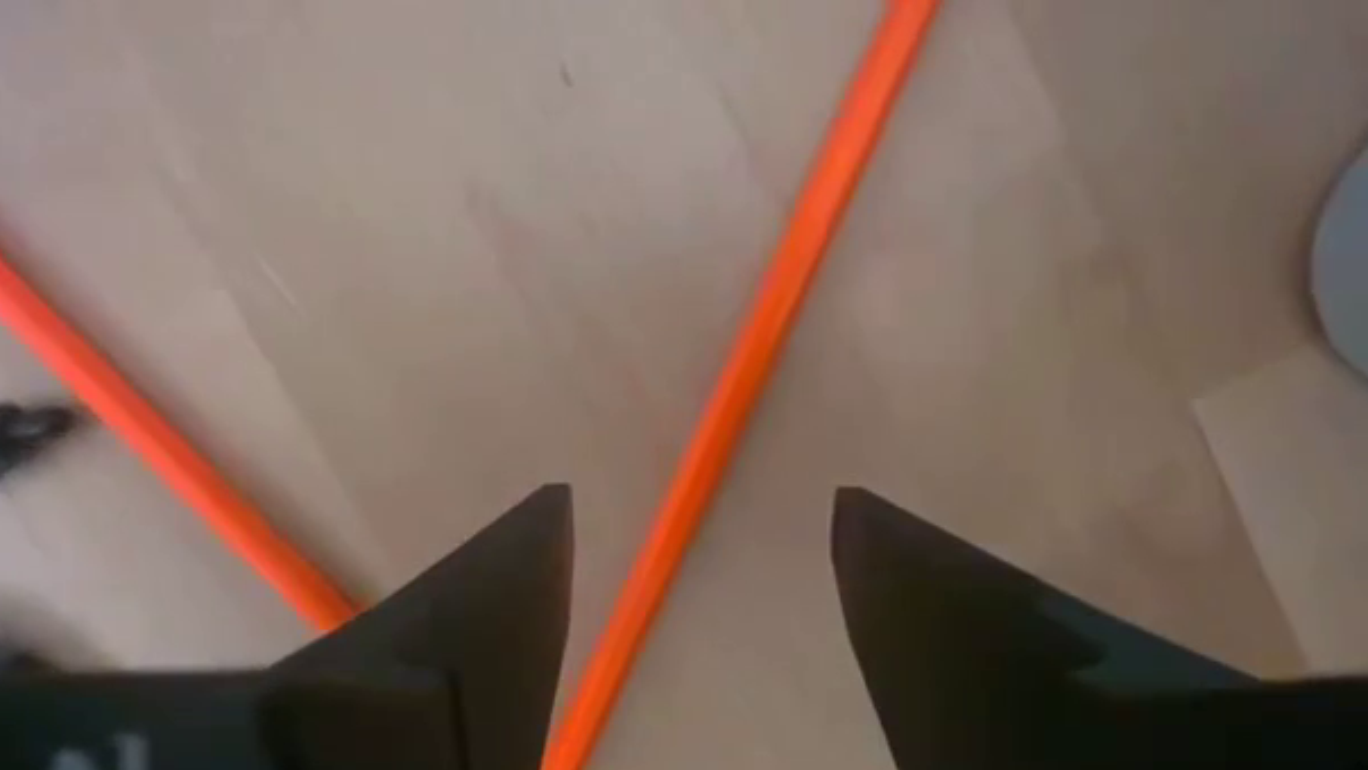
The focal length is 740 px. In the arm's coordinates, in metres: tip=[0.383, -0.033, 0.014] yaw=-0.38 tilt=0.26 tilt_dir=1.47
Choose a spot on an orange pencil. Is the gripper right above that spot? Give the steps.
Orange pencil: at (884, 69)
Where the gripper would land: (711, 493)
Gap right in the picture ≈ 0.026 m
Gap up in the picture ≈ 0.073 m
Picture right, in the arm's axes = (cos(yaw), sin(yaw)) = (cos(-0.38), sin(-0.38)) = (0.929, -0.371)
Picture up, in the arm's axes = (-sin(yaw), cos(yaw)) = (0.371, 0.929)
Move = gap right × picture right + gap up × picture up = 0.026 × (0.929, -0.371) + 0.073 × (0.371, 0.929) = (0.051, 0.058) m
New position = tip + move = (0.383, -0.033) + (0.051, 0.058) = (0.434, 0.025) m
Distance to move = √(0.051² + 0.058²) = 0.077 m
Lined up (within 0.02 m)? 0.077 ≥ 0.02, so no
